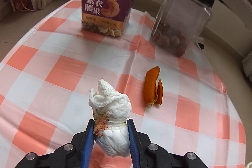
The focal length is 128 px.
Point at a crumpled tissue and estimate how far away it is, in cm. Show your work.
Pixel: (111, 118)
Edges: (93, 117), (128, 118)
Size in the image = √((128 − 93)² + (118 − 117)²) = 35 px
Real size ≈ 3.1 cm
Depth = focal length × real size ÷ size in the image = 128 × 3.1 ÷ 35 = 11.3 cm
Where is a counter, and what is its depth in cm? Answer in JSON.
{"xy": [51, 71], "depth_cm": 19.3}
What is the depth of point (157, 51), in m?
0.244
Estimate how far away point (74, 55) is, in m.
0.213
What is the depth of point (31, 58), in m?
0.201
